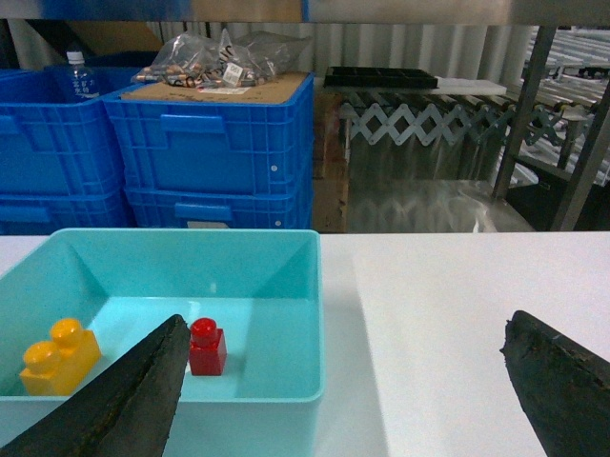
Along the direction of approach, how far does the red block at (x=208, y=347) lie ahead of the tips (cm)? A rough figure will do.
19

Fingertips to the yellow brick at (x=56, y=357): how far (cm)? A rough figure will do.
35

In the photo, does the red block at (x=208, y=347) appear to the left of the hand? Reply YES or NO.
YES.

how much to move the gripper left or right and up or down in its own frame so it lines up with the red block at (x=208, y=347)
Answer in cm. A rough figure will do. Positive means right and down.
[-11, 21]

